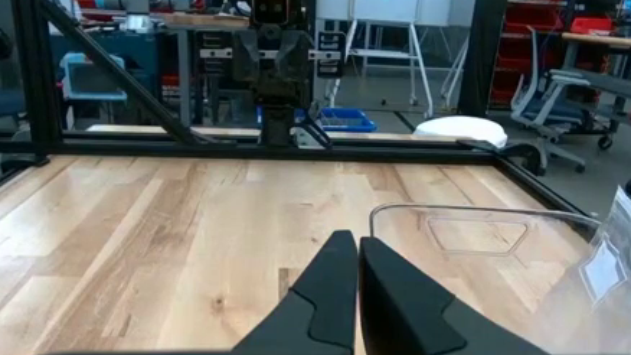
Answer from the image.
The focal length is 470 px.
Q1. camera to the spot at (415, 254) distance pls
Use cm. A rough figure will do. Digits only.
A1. 49

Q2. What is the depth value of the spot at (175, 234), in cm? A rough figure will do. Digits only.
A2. 50

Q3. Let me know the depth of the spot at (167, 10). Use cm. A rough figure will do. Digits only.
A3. 260

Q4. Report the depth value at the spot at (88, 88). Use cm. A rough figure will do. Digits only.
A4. 226

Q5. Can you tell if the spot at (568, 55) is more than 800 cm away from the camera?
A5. No

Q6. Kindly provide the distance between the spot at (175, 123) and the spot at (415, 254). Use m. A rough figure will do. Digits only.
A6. 0.43

